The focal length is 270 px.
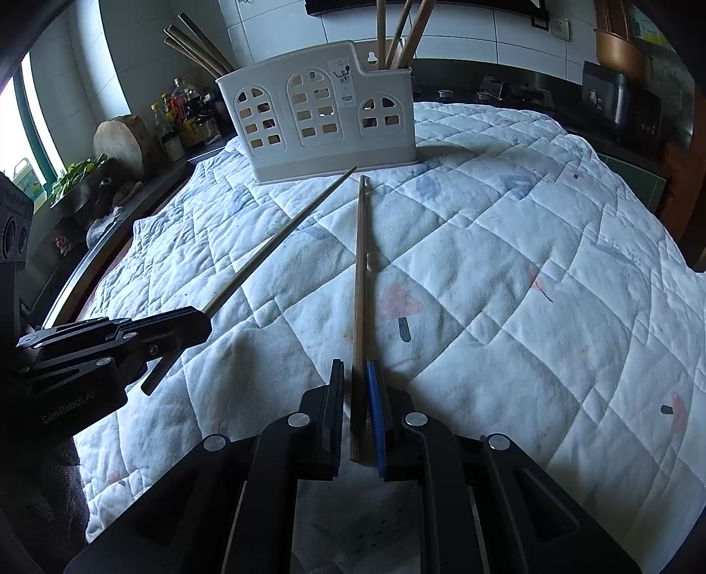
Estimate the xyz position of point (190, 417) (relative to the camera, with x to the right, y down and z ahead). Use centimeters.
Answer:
(-9.3, 6.7, 12.5)

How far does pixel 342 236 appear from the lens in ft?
0.65

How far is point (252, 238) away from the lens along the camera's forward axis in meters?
0.22

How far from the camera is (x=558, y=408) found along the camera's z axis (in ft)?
0.31

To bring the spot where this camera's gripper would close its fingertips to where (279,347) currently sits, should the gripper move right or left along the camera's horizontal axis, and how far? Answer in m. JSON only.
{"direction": "left", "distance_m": 0.042}

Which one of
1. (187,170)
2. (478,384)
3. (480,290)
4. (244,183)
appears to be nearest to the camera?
(478,384)

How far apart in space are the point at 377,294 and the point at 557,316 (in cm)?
11.0

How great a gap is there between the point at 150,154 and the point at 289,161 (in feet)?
2.47

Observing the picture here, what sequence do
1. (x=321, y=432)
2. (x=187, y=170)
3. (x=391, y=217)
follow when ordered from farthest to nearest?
1. (x=187, y=170)
2. (x=391, y=217)
3. (x=321, y=432)

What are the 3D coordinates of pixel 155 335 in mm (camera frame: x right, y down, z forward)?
(-97, 17, 108)

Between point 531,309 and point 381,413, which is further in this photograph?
point 531,309

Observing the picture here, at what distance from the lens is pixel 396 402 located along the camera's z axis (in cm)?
9.4

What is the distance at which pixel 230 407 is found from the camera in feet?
0.41

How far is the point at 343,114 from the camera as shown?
217mm

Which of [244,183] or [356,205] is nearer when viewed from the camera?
[356,205]

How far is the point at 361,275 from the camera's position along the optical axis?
0.540ft

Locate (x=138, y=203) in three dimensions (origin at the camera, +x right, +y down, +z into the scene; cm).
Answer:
(-55.8, -25.4, 51.6)

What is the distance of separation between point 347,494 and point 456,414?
59mm

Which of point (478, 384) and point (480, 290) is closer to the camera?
point (478, 384)

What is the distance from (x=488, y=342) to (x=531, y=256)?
80mm

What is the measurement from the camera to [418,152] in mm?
278

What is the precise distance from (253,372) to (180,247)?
0.634 ft

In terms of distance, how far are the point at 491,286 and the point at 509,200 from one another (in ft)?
0.36

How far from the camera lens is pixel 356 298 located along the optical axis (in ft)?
0.51

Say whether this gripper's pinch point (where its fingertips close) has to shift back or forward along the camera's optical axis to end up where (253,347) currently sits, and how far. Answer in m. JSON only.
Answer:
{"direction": "forward", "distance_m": 0.020}

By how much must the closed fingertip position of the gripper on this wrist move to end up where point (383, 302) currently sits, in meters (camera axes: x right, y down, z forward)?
(0.016, -0.035, 0.023)

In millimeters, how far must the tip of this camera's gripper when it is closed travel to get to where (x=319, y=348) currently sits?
24
